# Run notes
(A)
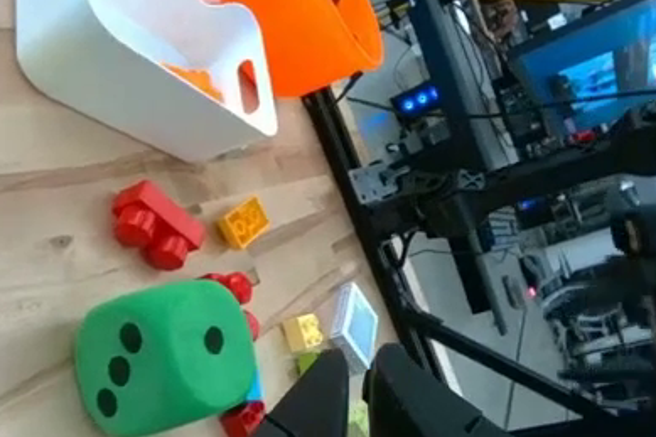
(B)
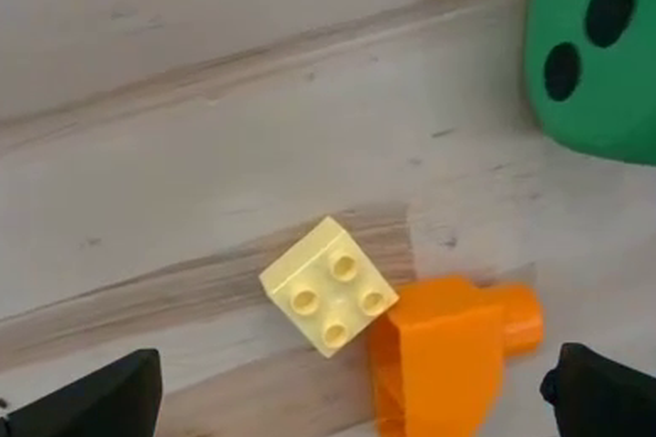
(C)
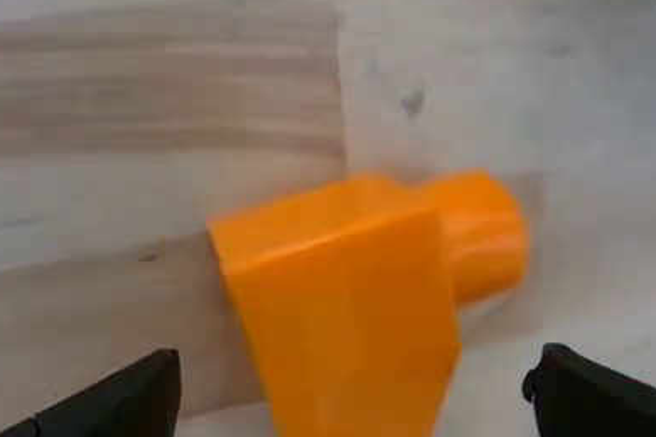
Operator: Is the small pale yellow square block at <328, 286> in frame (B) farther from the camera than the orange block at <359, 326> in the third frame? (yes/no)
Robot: Yes.
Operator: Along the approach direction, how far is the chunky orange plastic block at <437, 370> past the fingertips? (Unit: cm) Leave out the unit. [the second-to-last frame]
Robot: 6.0
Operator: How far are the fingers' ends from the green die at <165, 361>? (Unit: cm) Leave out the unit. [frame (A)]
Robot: 19.9
